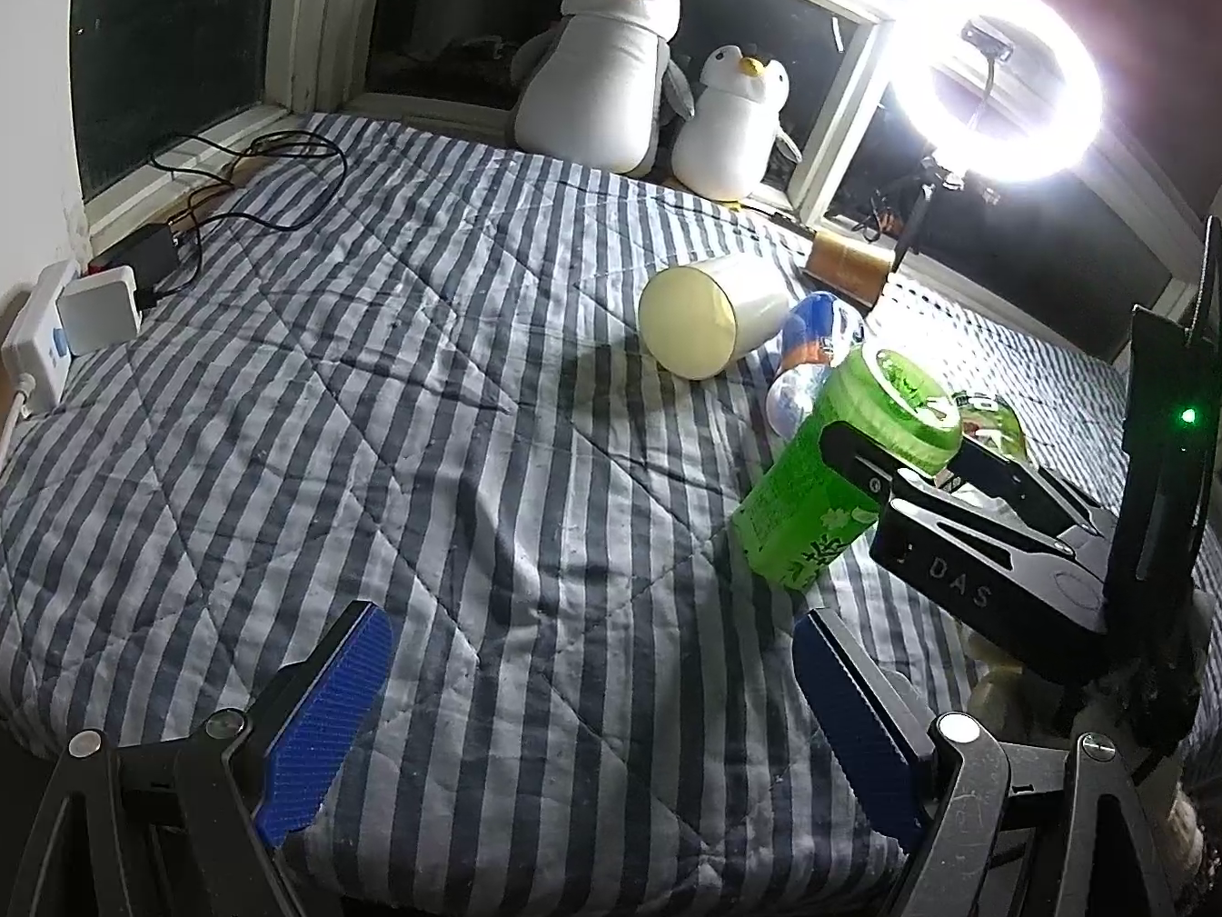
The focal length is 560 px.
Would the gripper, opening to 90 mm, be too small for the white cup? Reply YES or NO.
NO
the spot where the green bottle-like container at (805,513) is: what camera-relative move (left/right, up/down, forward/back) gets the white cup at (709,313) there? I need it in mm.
right: 25, down: 110 and back: 86
